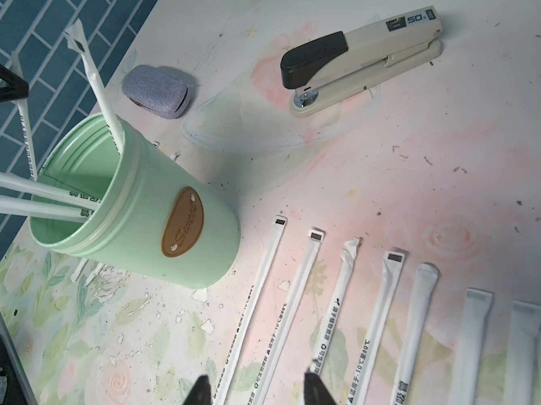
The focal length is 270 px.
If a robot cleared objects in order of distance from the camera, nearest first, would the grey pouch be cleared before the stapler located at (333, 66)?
no

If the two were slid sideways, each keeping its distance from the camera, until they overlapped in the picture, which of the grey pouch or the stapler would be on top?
the stapler

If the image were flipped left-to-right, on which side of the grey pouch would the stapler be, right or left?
left

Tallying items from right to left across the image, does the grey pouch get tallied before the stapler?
no

